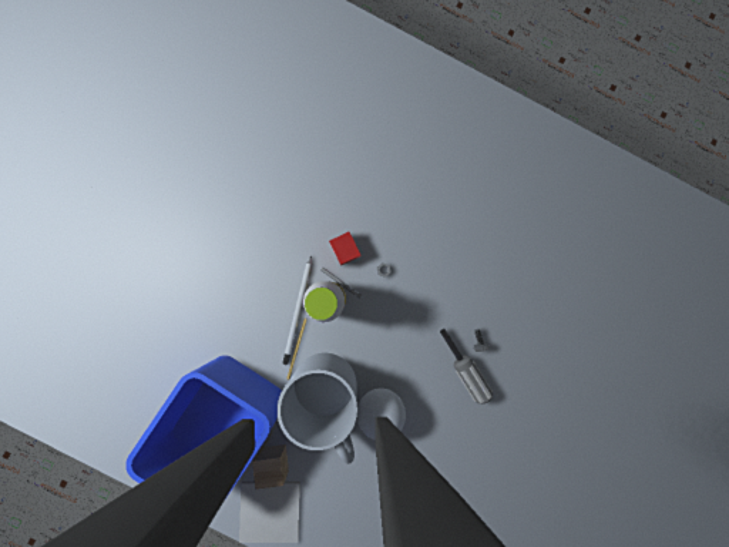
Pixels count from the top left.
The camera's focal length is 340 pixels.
- depth reading for the block at (345, 248): 0.399 metres
- depth reading for the bottle at (325, 301): 0.312 metres
- depth reading for the ball at (380, 406): 0.372 metres
- depth reading for the mug at (321, 405): 0.416 metres
- depth reading for pixel (664, 294): 0.438 metres
